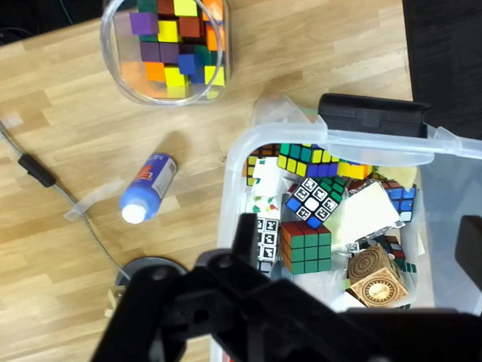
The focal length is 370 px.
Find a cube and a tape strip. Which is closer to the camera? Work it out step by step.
Cube: pixel (304, 242), depth ≈ 48.2 cm
Tape strip: pixel (109, 187), depth ≈ 63.2 cm
Depths: 48.2 < 63.2
Closer: cube
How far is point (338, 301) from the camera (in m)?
0.519
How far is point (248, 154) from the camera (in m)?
0.320
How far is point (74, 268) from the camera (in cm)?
69.2
